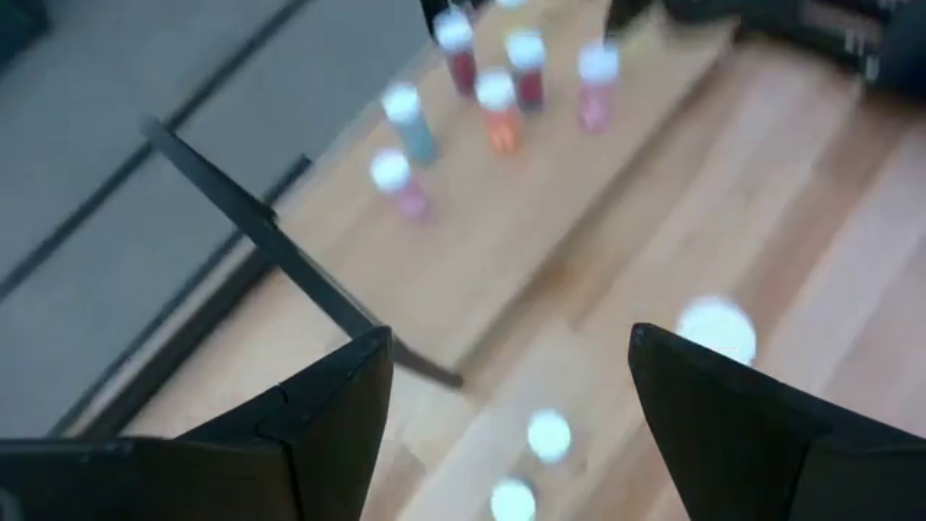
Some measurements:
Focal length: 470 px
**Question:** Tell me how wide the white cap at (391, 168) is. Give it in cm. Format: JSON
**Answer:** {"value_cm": 2.7}

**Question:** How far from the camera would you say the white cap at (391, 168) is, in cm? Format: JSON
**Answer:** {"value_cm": 31.5}

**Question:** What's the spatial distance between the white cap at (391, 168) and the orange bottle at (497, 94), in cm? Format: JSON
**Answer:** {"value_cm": 8.9}

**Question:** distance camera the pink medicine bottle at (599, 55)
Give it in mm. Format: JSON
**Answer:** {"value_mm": 317}

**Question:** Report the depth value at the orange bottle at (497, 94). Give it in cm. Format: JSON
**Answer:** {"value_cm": 32.2}

